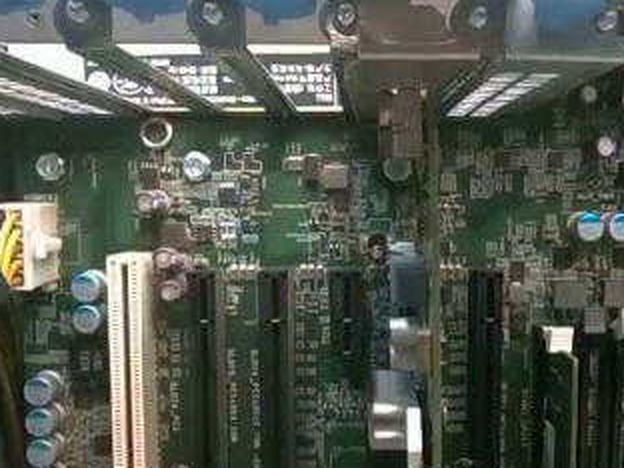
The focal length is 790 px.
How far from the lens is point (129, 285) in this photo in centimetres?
22.5

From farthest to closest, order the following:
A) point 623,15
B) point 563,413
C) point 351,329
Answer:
point 351,329, point 563,413, point 623,15

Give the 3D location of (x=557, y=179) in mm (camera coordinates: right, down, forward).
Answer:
(73, -16, 228)

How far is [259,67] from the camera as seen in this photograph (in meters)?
0.149

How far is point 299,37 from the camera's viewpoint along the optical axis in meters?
0.126

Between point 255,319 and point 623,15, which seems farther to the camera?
point 255,319

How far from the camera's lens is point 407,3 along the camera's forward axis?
0.400 feet

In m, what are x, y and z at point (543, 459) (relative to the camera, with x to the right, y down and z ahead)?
(0.069, 0.068, 0.228)

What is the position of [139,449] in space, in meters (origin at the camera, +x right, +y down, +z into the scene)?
(-0.048, 0.061, 0.227)

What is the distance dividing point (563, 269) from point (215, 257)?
10.3cm

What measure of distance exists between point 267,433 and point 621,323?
108 millimetres

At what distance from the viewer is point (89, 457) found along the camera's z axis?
24.1 cm

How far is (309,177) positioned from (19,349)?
0.320 ft

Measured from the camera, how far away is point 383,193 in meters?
0.232

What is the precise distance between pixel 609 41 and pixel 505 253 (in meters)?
0.116

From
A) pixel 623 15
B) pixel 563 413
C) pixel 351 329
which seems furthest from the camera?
pixel 351 329

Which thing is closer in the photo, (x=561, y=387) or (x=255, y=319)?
(x=561, y=387)

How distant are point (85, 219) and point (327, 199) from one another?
7.0 cm

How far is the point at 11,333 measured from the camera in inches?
9.24

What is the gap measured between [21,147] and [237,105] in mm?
63

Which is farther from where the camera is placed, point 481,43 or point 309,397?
point 309,397

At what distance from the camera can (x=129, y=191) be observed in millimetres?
237

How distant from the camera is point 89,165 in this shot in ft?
0.777
